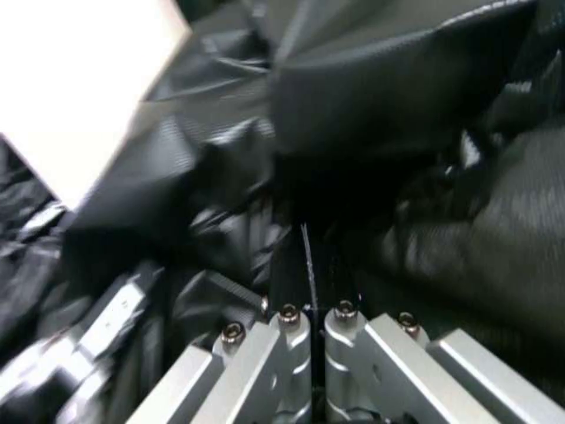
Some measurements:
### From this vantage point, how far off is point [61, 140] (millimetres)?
approx. 510mm

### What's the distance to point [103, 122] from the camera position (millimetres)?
approx. 483mm

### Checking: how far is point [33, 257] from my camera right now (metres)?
approx. 0.471m

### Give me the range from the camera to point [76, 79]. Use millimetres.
approx. 445mm

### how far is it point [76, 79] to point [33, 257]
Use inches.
approx. 9.1in

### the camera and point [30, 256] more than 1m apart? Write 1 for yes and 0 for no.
0

